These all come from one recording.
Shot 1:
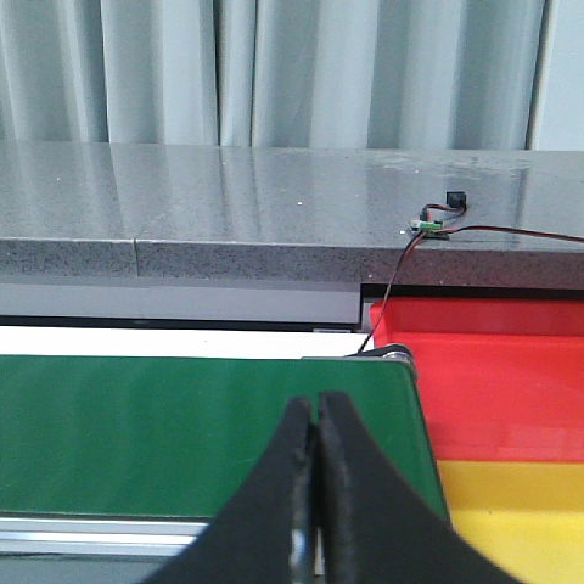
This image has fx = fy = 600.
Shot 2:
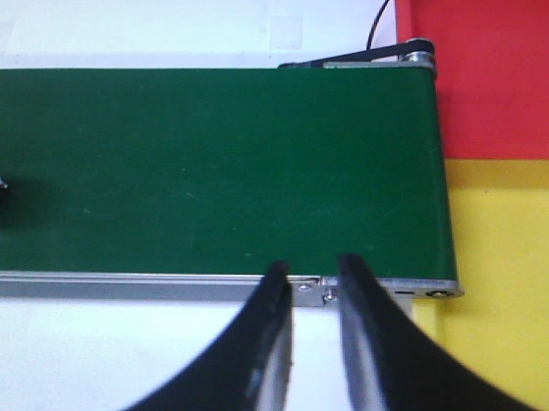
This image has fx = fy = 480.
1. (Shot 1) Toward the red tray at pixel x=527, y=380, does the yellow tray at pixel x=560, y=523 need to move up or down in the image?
Up
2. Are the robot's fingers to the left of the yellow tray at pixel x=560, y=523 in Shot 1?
Yes
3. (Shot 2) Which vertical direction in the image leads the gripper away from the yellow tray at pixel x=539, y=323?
Up
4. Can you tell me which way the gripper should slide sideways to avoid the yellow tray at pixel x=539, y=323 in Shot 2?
Left
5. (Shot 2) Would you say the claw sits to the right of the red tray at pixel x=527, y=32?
No
